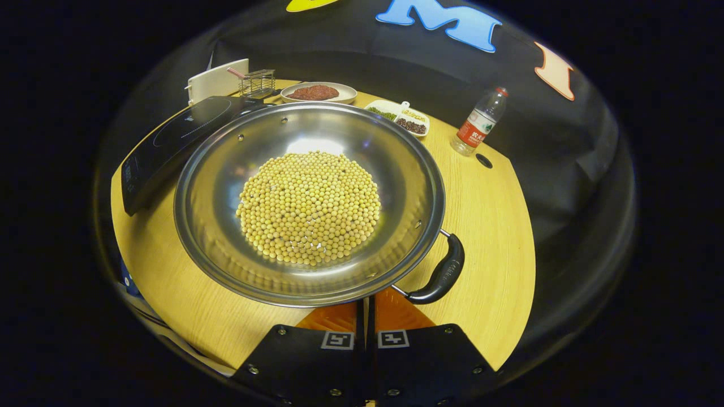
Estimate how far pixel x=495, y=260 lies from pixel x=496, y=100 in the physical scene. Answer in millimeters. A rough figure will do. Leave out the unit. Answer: 346
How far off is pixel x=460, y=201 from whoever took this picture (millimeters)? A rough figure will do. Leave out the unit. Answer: 274
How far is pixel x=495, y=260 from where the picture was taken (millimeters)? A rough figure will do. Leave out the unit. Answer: 215
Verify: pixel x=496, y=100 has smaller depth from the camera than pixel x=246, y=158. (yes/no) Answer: No
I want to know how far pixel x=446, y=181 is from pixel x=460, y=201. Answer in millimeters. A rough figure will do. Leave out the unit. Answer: 51
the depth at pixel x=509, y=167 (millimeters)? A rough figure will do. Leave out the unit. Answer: 413
